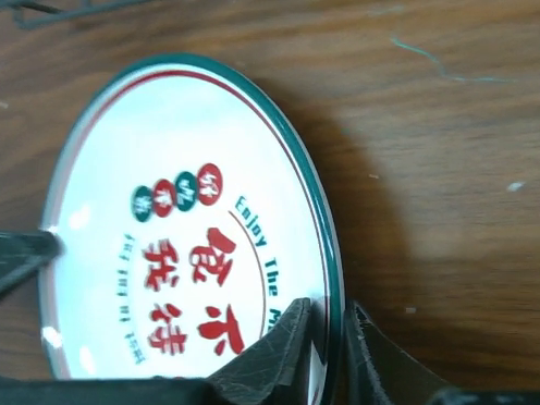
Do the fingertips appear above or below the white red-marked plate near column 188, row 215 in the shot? The fingertips appear below the white red-marked plate near column 188, row 215 in the shot.
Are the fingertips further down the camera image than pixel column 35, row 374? No.
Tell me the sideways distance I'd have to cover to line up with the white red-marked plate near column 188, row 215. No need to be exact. Probably 6 centimeters to the left.
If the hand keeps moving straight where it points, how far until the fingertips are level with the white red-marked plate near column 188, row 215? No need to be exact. 6 centimeters.
